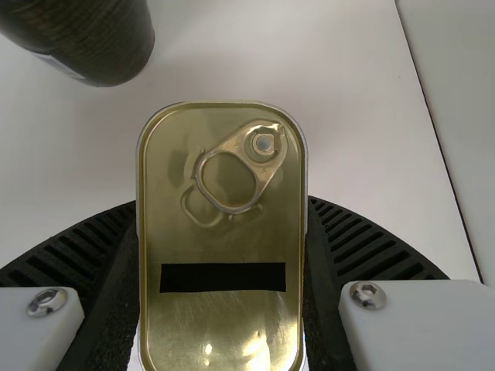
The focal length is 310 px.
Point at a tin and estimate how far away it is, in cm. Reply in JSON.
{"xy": [225, 240], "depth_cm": 9.4}
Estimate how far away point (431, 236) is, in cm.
18.1
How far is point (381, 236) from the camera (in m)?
0.089
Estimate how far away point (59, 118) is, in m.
0.179
